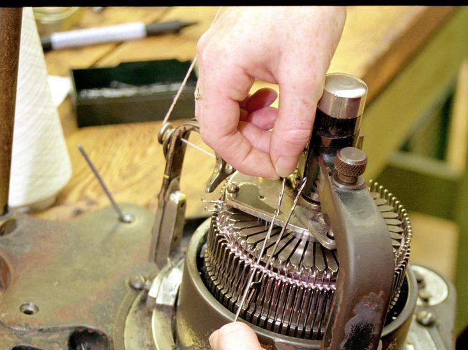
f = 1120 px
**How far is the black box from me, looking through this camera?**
1.101m

